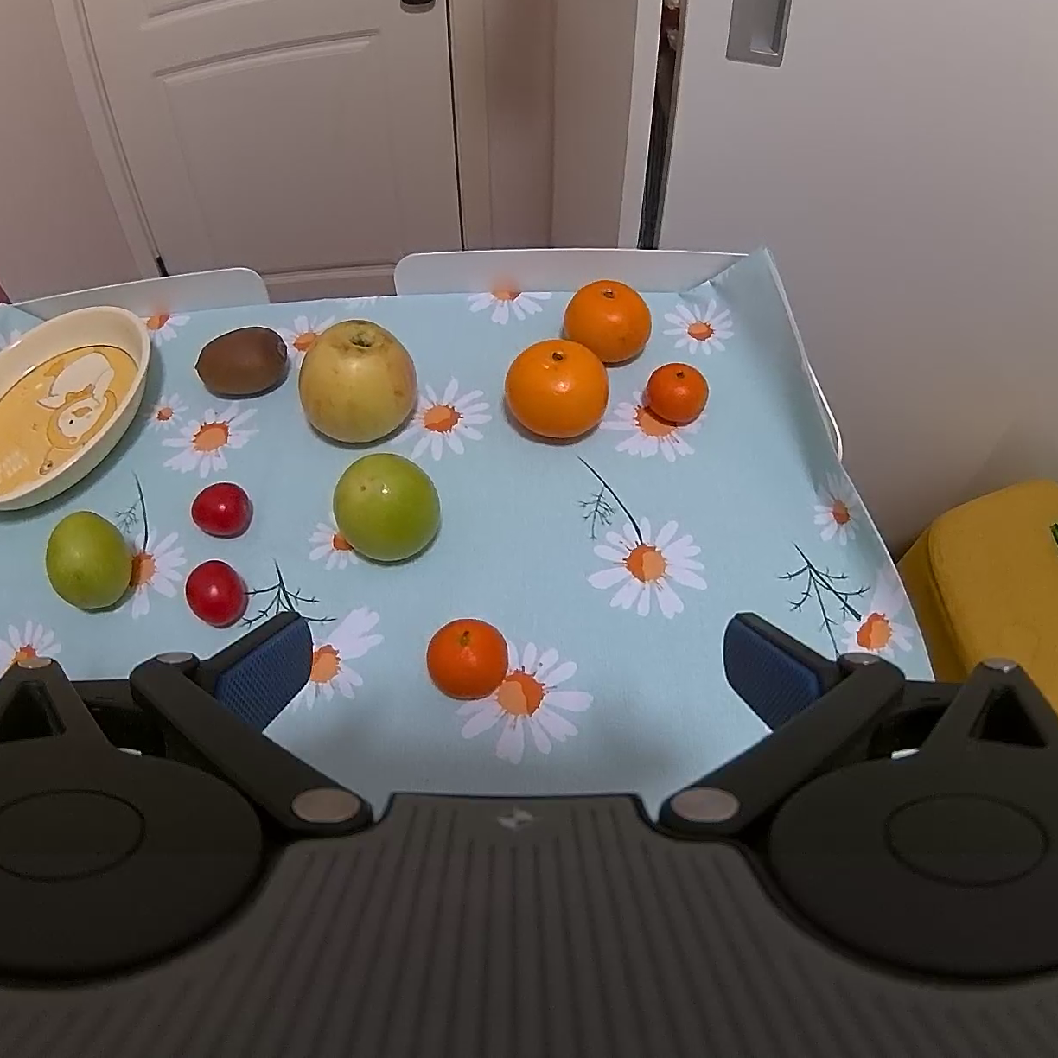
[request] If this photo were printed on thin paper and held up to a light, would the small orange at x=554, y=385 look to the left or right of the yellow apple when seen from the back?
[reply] Left.
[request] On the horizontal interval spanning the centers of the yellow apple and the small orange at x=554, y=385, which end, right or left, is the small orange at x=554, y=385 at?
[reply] Right.
